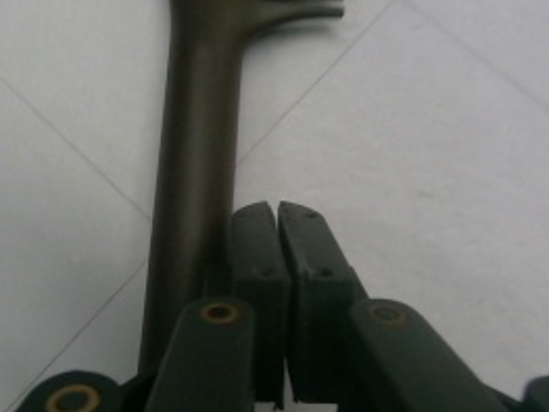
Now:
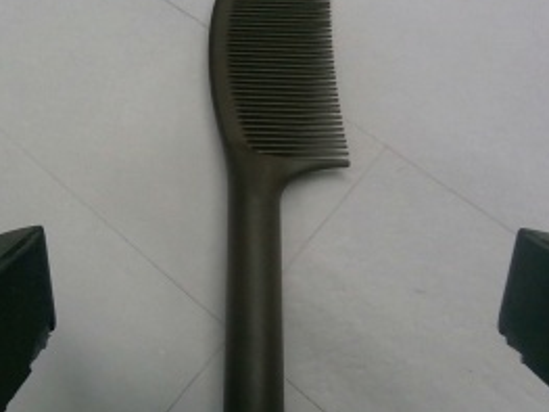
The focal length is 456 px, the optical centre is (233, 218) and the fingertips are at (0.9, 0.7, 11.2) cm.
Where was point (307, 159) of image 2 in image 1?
[286, 5]
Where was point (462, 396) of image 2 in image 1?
[467, 332]
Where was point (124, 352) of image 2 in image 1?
[26, 256]
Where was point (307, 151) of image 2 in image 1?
out of view
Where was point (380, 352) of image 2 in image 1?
[364, 270]
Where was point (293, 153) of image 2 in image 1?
out of view
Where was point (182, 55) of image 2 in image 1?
out of view
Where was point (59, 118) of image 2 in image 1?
out of view
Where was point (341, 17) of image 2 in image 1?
out of view
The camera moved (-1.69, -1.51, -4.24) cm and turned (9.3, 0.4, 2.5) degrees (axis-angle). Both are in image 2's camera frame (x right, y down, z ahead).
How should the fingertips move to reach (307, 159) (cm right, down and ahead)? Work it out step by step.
In image 1: (286, 5)
Lens distortion: small
With the camera's turn undone = (286, 5) rotated by (-9.3, -0.4, -2.5) degrees = (273, 88)
Disparity in y = 88 − 159 = -71 px
Pixels from centre = 88 − 218 = -130 px
Depth = (focal length × move down − pixels from centre × move ahead) / disparity = (456 × (-1.51) − (-130) × (-4.24)) / (-71) = (-688.56 − 551.2) / (-71) = -1239.76 / (-71) = 17.5 cm
Right of the camera = (x − centre x) × depth / focal length = (307 − 233) × 17.5 / 456 = 2.8 cm
Down from the camera = (y − centre y) × depth / focal length = (159 − 218) × 17.5 / 456 = -2.3 cm
From the fingertips = (right, down, depth) − fingertips = (2.8, -2.3, 17.5) − (0.9, 0.7, 11.2) = (1.9, -3.0, 6.3) cm
Between the fingers? no
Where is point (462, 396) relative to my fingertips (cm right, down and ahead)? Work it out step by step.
In image 1: (467, 332)
Lens distortion: small
With the camera's turn undone = (467, 332) rotated by (-9.3, -0.4, -2.5) degrees = (482, 403)
Disparity in x = 482 − 462 = 20 px
Pixels from centre = 482 − 233 = 249 px
Depth = (focal length × move right − pixels from centre × move ahead) / disparity = (456 × (-1.69) − 249 × (-4.24)) / 20 = (-770.64 − (-1055.76)) / 20 = 285.12 / 20 = 14.3 cm
Right of the camera = (x − centre x) × depth / focal length = (462 − 233) × 14.3 / 456 = 7.2 cm
Down from the camera = (y − centre y) × depth / focal length = (396 − 218) × 14.3 / 456 = 5.6 cm
From the fingertips = (right, down, depth) − fingertips = (7.2, 5.6, 14.3) − (0.9, 0.7, 11.2) = (6.3, 4.9, 3.1) cm
Between the fingers? no
